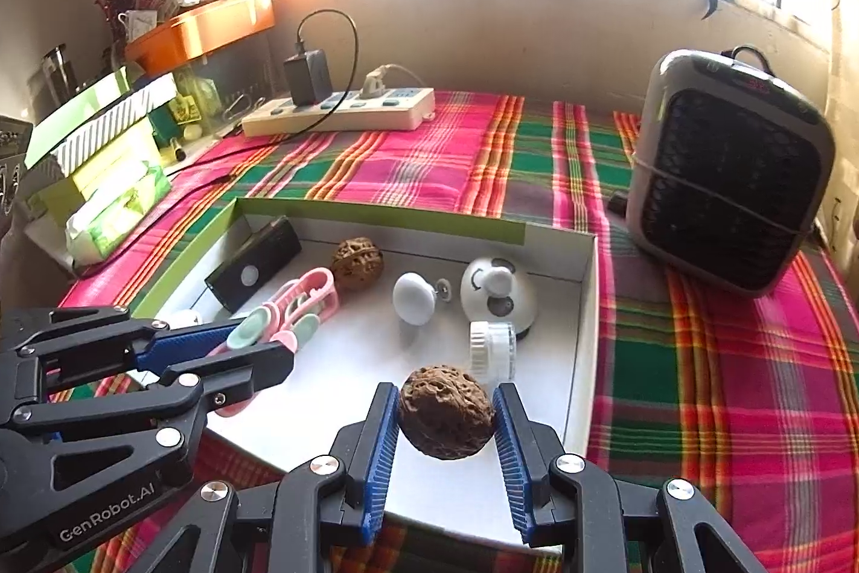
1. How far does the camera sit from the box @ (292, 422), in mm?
About 155 mm.
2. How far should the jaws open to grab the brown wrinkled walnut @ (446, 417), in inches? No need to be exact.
It's about 1 in across.
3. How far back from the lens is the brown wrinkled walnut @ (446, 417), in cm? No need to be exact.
I'd estimate 10 cm.
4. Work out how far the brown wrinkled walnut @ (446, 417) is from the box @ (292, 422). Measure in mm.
Somewhere around 92 mm.
